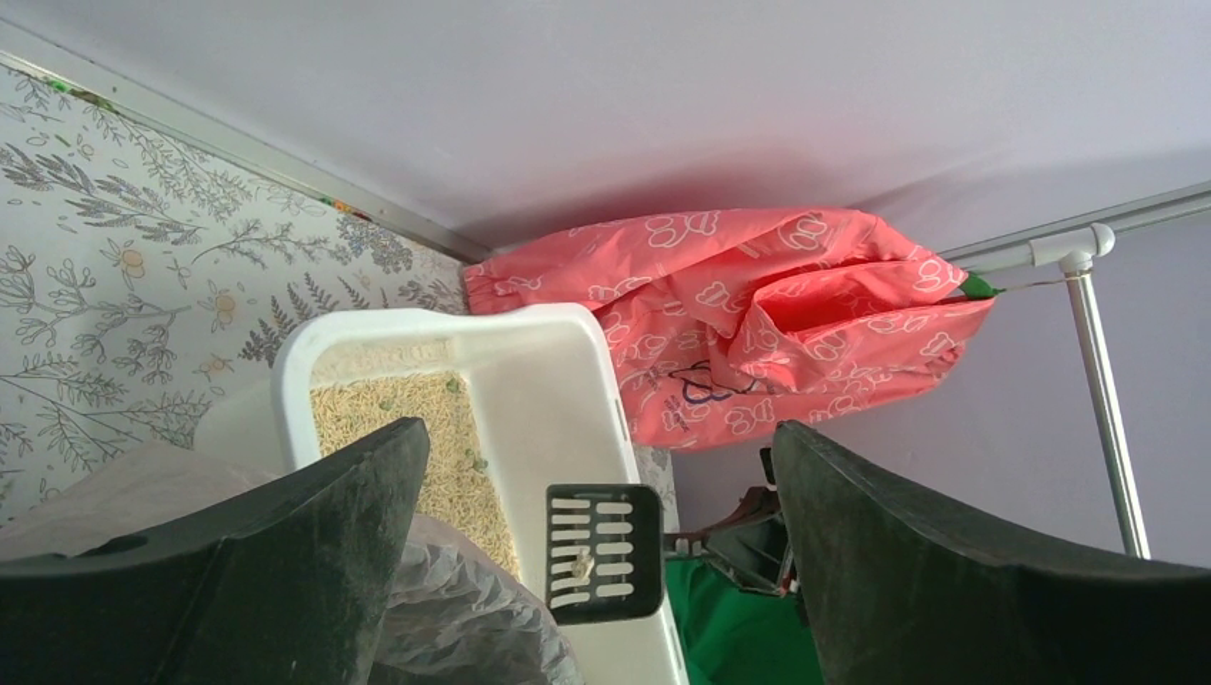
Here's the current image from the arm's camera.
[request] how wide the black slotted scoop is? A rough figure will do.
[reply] About 0.09 m, judging by the image.
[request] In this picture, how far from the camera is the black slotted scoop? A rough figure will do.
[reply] I'd estimate 0.48 m.
